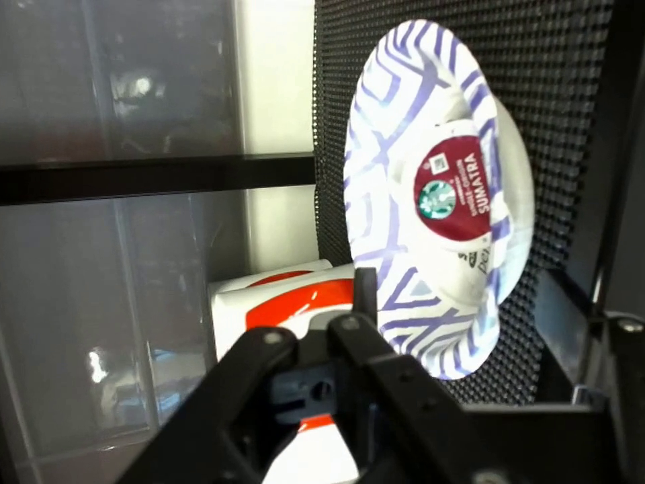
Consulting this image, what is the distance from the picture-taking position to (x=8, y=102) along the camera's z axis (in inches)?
14.76

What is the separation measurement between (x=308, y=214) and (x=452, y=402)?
1.281 ft

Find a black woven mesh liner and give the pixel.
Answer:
(557,115)

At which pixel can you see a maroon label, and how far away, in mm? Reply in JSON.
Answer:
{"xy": [452, 189], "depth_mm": 177}

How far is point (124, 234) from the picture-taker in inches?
17.00

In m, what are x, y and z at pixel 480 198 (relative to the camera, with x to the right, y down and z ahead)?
(0.057, -0.016, 0.172)

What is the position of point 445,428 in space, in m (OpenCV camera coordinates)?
(0.020, 0.030, 0.078)

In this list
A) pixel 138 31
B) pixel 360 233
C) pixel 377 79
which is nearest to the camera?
pixel 377 79

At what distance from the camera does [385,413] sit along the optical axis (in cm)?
8.7

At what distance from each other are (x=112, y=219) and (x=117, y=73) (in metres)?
0.116

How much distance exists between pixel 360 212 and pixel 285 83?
19.5 cm

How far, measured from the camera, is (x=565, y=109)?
0.165 meters

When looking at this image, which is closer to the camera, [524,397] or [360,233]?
[524,397]

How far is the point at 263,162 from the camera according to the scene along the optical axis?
43.5 centimetres

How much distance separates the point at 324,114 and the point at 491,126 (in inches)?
10.79

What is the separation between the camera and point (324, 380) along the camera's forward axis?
0.384 ft

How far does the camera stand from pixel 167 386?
0.497 metres

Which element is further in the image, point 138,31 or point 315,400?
point 138,31

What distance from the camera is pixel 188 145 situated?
422 mm
